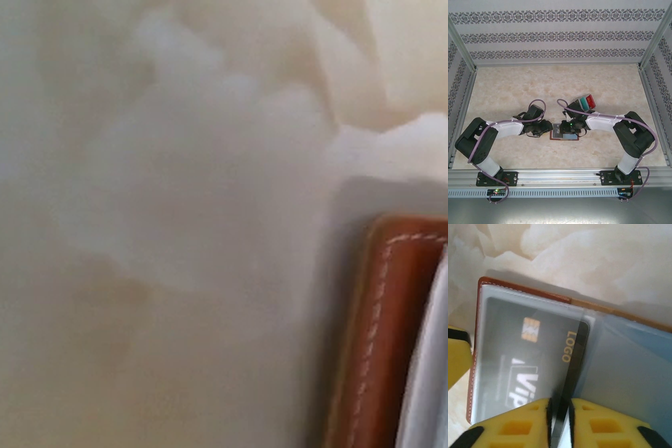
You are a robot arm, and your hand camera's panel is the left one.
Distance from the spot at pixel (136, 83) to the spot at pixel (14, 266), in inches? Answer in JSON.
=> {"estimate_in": 1.0}
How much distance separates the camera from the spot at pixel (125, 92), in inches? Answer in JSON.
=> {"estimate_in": 2.9}
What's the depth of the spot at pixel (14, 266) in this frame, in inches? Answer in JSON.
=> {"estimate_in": 2.8}
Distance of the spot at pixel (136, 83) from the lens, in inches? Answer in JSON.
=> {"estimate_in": 2.9}
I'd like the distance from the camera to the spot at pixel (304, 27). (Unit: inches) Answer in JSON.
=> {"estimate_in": 3.2}
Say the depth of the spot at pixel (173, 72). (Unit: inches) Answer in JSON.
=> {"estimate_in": 3.0}
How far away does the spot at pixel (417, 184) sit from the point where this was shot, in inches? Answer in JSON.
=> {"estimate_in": 3.8}
